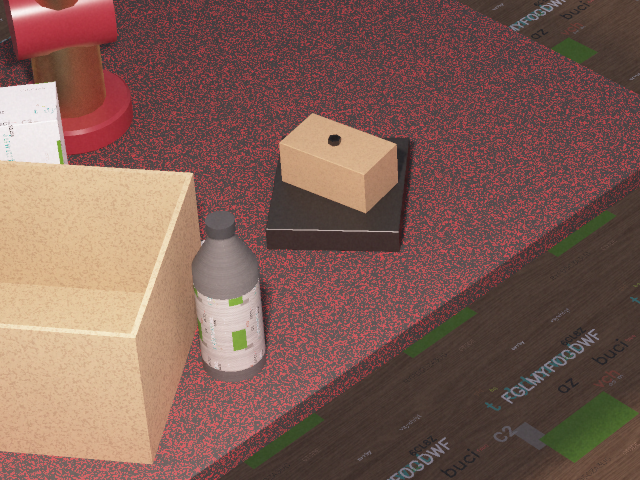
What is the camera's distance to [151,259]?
252.5 cm

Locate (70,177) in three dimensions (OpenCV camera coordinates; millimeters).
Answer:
(-263, -66, 2471)

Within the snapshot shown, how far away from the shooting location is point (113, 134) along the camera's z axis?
2.768 metres

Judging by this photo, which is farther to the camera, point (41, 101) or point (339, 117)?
point (339, 117)

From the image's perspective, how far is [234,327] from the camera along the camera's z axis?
2397mm

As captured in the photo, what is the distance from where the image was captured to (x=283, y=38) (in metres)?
2.928

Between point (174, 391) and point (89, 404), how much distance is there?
0.448ft

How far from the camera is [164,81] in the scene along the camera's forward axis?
2.870m

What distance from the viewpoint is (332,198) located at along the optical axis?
103.16 inches

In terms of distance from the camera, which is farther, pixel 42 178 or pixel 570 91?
pixel 570 91

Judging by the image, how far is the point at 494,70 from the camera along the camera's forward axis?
2.851 meters

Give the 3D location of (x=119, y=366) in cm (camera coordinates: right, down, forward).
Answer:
(-19.5, 12.3, 227.7)

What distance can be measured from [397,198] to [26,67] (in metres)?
0.561

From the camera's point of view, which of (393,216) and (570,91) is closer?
(393,216)

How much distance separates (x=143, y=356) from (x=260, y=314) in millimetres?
175

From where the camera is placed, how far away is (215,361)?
243.2 centimetres

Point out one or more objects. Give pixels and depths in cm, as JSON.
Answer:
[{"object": "box", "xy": [340, 166], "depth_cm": 258.2}]

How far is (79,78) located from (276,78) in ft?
0.861
